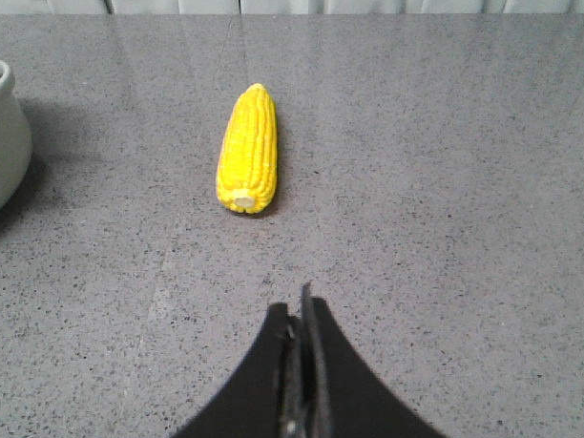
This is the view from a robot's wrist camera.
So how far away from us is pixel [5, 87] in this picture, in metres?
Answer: Around 0.335 m
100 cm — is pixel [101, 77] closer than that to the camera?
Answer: Yes
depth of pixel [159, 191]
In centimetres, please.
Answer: Around 43.4 cm
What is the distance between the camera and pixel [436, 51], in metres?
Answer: Around 0.614 m
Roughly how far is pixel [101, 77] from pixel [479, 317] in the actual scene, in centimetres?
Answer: Around 50.0 cm
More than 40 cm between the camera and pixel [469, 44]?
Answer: Yes
